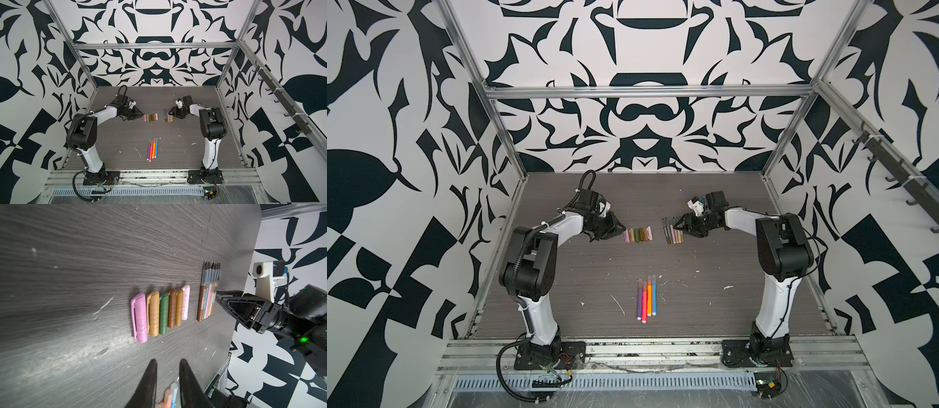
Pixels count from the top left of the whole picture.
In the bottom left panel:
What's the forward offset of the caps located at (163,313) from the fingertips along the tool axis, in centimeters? 7.7 centimeters
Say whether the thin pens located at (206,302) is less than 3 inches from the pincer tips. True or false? false
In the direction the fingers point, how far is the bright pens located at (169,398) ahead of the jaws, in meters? 0.063 meters
